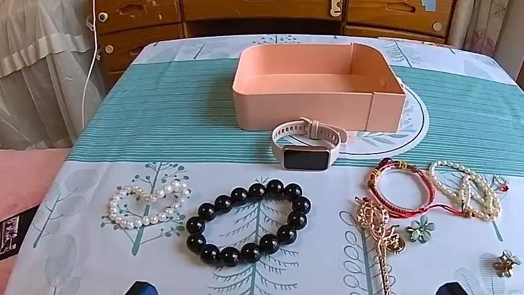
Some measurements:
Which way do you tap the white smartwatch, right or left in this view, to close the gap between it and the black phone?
Left.
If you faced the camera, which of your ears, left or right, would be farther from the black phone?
Left.
